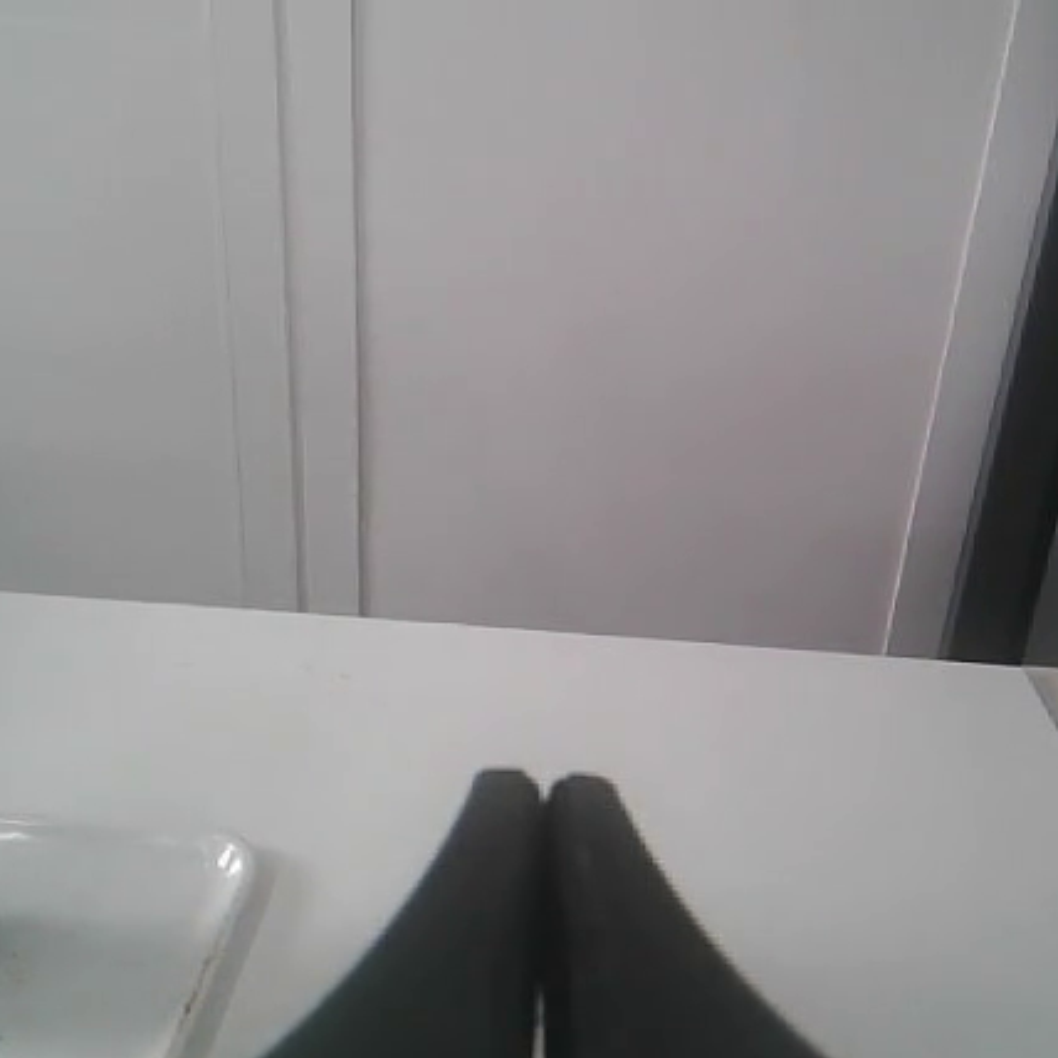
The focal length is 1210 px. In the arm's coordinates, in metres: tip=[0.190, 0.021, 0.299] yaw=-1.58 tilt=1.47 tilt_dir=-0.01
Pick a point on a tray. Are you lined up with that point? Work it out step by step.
Tray: at (127, 990)
Spot straight below the gripper: below the image
Error right in the image ≈ -0.167 m
Error up in the image ≈ 0.273 m
Image right, in the arm's axes = (cos(yaw), sin(yaw)) = (cos(-1.58), sin(-1.58)) = (-0.009, -1.000)
Image up, in the arm's axes = (-sin(yaw), cos(yaw)) = (1.000, -0.009)
Move = error right * image right + error up * image up = -0.167 * (-0.009, -1.000) + 0.273 * (1.000, -0.009) = (0.275, 0.165) m
Target = tip + move = (0.190, 0.021) + (0.275, 0.165) = (0.465, 0.186) m
Length of the move = sqrt(0.275^2 + 0.165^2) = 0.321 m
Lined up (within 0.02 m)? 0.321 >= 0.02, so no
